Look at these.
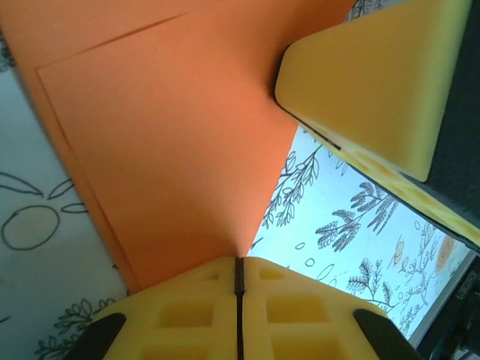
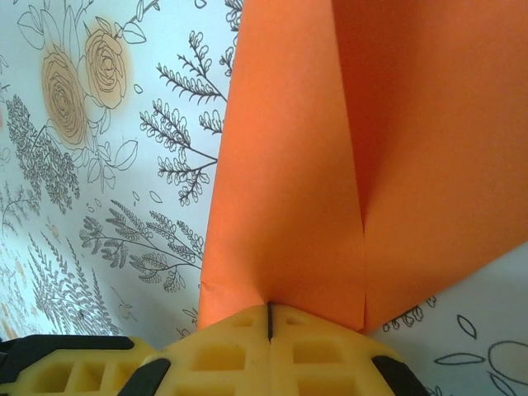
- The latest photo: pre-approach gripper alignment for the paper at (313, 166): 0.01 m to the right and 0.05 m up
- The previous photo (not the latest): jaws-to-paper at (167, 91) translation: 0.01 m to the left, 0.05 m up and 0.00 m back
